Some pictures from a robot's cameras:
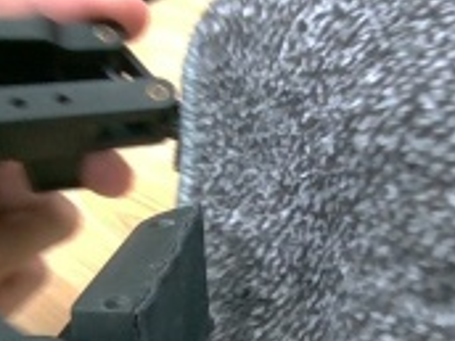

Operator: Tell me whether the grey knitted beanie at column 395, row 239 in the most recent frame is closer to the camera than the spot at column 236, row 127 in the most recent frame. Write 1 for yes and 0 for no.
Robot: 1
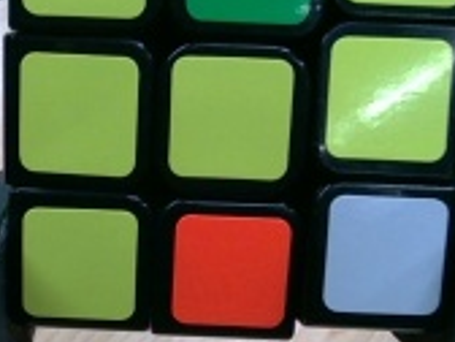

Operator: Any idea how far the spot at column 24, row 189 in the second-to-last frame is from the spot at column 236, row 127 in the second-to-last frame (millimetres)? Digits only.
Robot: 86
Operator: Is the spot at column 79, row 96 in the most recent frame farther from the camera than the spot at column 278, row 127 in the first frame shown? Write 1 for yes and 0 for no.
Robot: 0
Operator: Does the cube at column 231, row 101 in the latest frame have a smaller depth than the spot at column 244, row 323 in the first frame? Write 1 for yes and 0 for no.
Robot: 1
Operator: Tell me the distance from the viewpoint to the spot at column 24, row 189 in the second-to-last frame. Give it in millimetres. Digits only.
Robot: 182
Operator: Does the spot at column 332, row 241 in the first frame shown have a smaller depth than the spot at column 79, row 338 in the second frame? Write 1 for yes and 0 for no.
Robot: 1
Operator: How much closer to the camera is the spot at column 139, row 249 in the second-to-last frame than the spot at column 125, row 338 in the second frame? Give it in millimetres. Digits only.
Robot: 143
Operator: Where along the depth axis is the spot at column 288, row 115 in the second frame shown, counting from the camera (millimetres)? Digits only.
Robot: 83
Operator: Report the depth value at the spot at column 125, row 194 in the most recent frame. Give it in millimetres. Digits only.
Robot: 83
